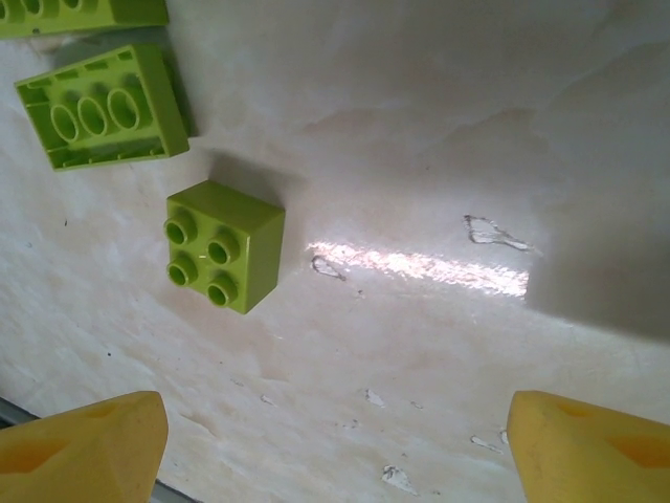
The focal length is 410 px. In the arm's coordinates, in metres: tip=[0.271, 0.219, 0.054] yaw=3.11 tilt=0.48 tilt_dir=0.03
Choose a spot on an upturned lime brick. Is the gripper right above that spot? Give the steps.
Upturned lime brick: at (103, 107)
Spot straight below the gripper: (403, 310)
Offset right in the picture ~ -0.099 m
Offset up in the picture ~ 0.057 m
Picture right, in the arm's axes = (cos(yaw), sin(yaw)) = (cos(3.11), sin(3.11)) = (-1.000, 0.032)
Picture up, in the arm's axes = (-sin(yaw), cos(yaw)) = (-0.032, -1.000)
Move = offset right * picture right + offset up * picture up = -0.099 * (-1.000, 0.032) + 0.057 * (-0.032, -1.000) = (0.097, -0.060) m
Target = tip + move = (0.271, 0.219) + (0.097, -0.060) = (0.368, 0.159) m
Length of the move = sqrt(0.097**2 + (-0.060)**2) = 0.114 m
Lined up (within 0.02 m)? 0.114 >= 0.02, so no
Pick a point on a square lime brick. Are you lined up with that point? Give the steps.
Square lime brick: at (223, 245)
Spot straight below the gripper: (403, 310)
Offset right in the picture ~ -0.047 m
Offset up in the picture ~ 0.023 m
Picture right, in the arm's axes = (cos(yaw), sin(yaw)) = (cos(3.11), sin(3.11)) = (-1.000, 0.032)
Picture up, in the arm's axes = (-sin(yaw), cos(yaw)) = (-0.032, -1.000)
Move = offset right * picture right + offset up * picture up = -0.047 * (-1.000, 0.032) + 0.023 * (-0.032, -1.000) = (0.046, -0.025) m
Target = tip + move = (0.271, 0.219) + (0.046, -0.025) = (0.317, 0.194) m
Length of the move = sqrt(0.046**2 + (-0.025)**2) = 0.052 m
Lined up (within 0.02 m)? 0.052 >= 0.02, so no
